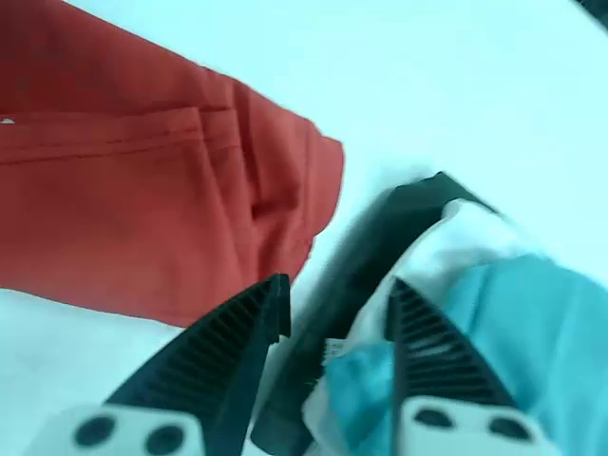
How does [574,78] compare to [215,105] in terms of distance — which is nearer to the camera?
[215,105]

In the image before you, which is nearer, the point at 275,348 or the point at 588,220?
the point at 275,348

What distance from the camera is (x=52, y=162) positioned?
17.6cm

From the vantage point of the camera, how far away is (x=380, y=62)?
24.8cm

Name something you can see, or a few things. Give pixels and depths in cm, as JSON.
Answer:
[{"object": "teal shirt", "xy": [522, 351], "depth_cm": 17.4}, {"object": "red shirt", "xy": [133, 218], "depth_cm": 18.2}]

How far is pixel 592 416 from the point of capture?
0.180 metres

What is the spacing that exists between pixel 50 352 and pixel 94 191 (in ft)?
0.232

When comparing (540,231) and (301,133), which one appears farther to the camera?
(540,231)

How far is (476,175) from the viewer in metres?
0.265

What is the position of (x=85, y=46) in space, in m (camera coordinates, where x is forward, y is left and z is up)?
(0.184, 0.098, 0.078)

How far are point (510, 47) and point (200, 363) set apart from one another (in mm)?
287

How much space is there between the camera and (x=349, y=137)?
237 mm

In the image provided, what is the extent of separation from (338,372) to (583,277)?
0.126 meters

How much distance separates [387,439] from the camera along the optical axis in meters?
0.156

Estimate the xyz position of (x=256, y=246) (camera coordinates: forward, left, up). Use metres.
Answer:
(0.201, 0.026, -0.009)

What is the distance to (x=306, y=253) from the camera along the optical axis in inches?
8.41

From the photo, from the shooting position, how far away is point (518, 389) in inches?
6.68

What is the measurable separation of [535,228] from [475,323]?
5.09 inches
